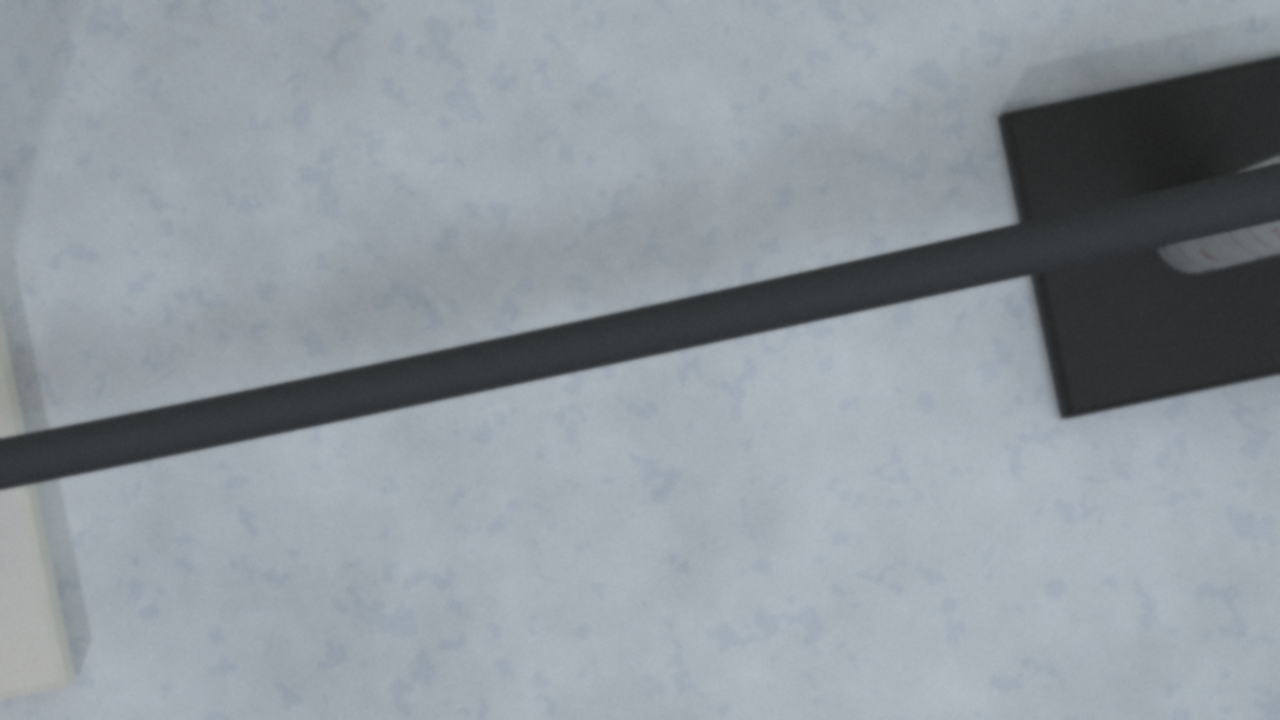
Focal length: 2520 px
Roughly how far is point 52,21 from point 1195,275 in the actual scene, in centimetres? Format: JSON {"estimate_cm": 33.7}
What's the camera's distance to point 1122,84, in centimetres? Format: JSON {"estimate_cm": 73.1}
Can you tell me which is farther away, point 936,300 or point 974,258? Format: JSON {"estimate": "point 936,300"}
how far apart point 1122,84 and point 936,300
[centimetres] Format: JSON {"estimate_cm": 8.3}
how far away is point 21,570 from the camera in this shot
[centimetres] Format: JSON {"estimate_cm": 71.4}
